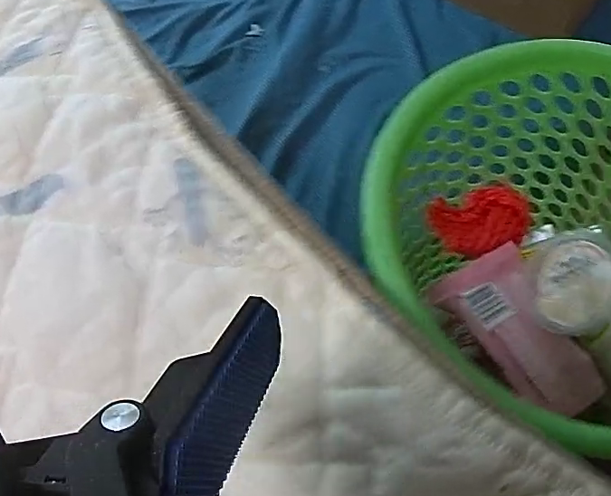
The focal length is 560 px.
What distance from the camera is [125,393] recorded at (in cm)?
20.7

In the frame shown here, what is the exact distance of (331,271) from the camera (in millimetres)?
227

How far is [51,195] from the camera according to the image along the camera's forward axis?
0.257 metres

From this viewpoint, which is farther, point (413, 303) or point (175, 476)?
point (413, 303)

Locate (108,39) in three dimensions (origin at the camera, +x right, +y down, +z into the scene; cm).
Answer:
(-12.9, -12.0, 31.5)

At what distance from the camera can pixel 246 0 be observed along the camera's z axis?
80.8 cm

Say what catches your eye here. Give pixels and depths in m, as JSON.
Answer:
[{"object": "quilt", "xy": [8, 194], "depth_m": 0.261}]

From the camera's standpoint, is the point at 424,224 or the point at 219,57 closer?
the point at 424,224

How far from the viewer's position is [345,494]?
18.2cm

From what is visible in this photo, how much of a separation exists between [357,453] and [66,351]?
123 mm

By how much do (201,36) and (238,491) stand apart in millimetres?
719

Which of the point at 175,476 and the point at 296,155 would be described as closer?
the point at 175,476

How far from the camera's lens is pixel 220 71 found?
74.1cm

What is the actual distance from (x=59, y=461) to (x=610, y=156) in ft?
1.367

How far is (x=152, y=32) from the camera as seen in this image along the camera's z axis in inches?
31.18

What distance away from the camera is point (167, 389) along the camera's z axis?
0.094 m

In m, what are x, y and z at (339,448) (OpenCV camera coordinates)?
(0.009, 0.071, 0.190)

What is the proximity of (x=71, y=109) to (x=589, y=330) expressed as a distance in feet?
1.110
